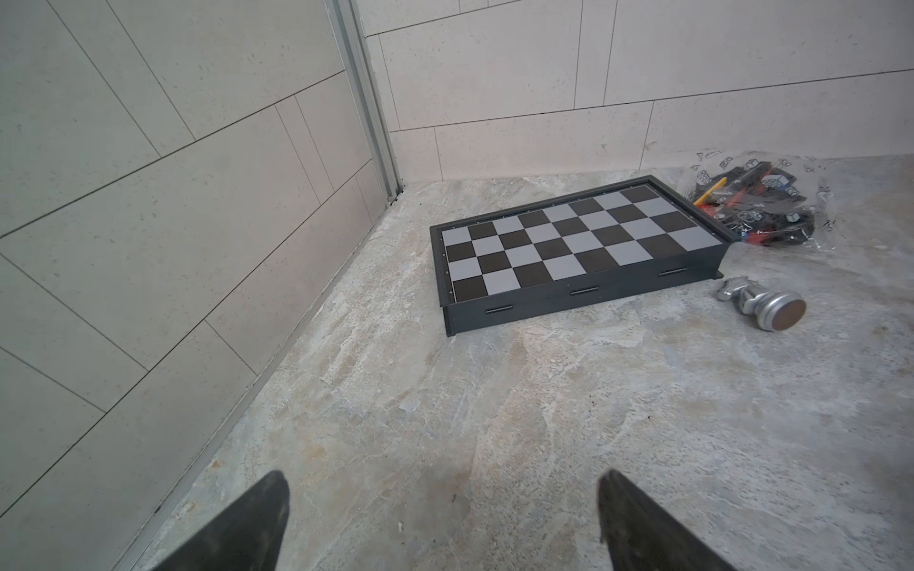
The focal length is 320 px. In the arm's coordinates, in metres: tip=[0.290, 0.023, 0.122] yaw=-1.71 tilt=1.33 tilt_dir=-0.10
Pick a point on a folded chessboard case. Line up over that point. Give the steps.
Folded chessboard case: at (579, 252)
Spot straight below the gripper: below the image
Gap right in the image ≈ 0.114 m
Gap up in the image ≈ 0.202 m
Image right, in the arm's axes = (cos(yaw), sin(yaw)) = (cos(-1.71), sin(-1.71)) = (-0.139, -0.990)
Image up, in the arm's axes = (-sin(yaw), cos(yaw)) = (0.990, -0.139)
Move = gap right × image right + gap up × image up = 0.114 × (-0.139, -0.990) + 0.202 × (0.990, -0.139) = (0.184, -0.141) m
New position = tip + move = (0.290, 0.023) + (0.184, -0.141) = (0.474, -0.118) m
Length of the move = √(0.184² + (-0.141)²) = 0.232 m
Lined up already (within 0.02 m)? 0.232 ≥ 0.02, so no
